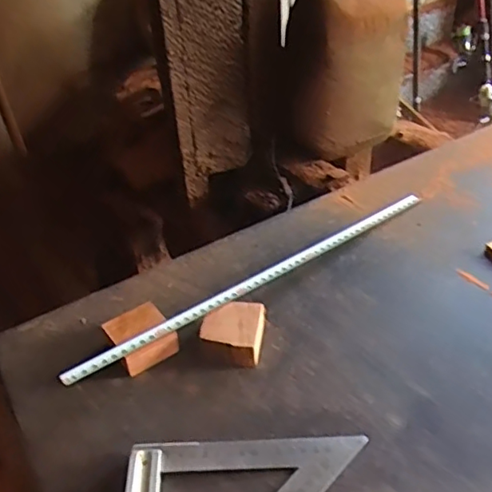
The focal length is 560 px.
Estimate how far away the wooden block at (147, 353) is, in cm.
56.1
